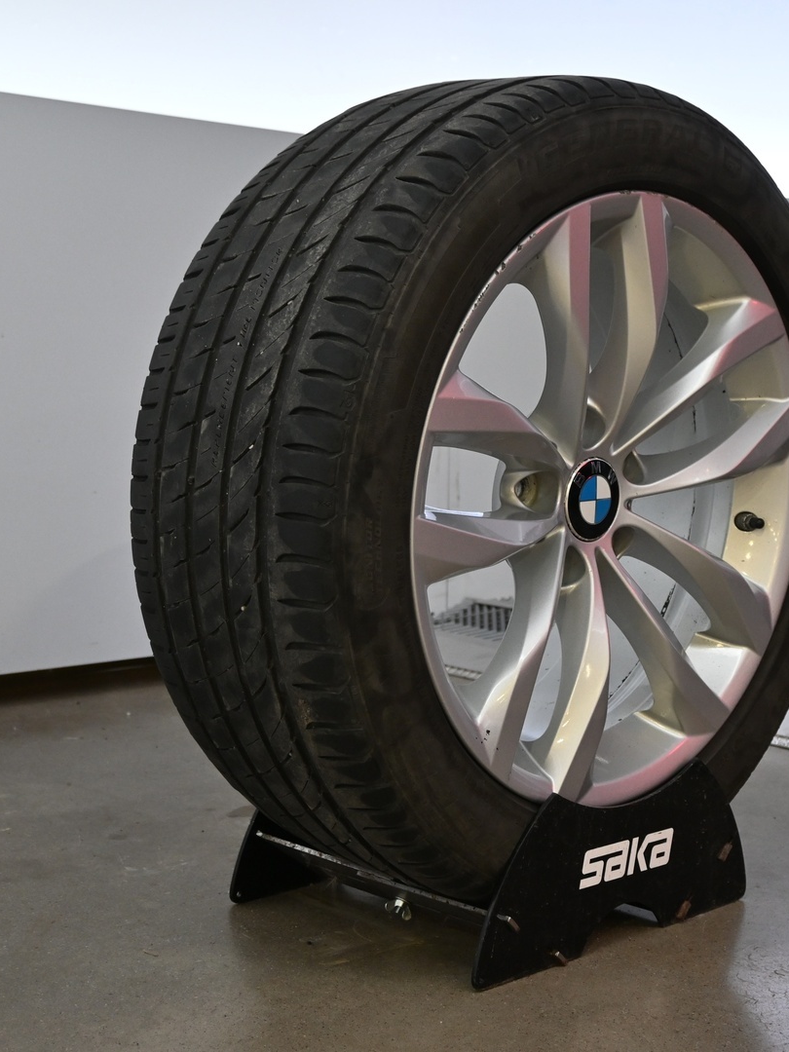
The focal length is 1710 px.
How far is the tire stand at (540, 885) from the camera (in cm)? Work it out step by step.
Opposite edges: (230, 898), (739, 836)
Real size: about 44.6 cm
Apparent size = sqrt((739 - 230)^2 + (898 - 836)^2) = 513 px
Depth = focal length * real size / apparent size = 1710 * 44.6 / 513 = 148.7 cm
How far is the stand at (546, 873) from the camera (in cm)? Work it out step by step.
Opposite edges: (233, 902), (742, 844)
Real size: about 44.6 cm
Apparent size = sqrt((742 - 233)^2 + (902 - 844)^2) = 512 px
Depth = focal length * real size / apparent size = 1710 * 44.6 / 512 = 149.0 cm
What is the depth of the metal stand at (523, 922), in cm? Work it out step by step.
Opposite edges: (230, 899), (741, 840)
Real size: about 44.8 cm
Apparent size = sqrt((741 - 230)^2 + (899 - 840)^2) = 514 px
Depth = focal length * real size / apparent size = 1710 * 44.8 / 514 = 149.0 cm
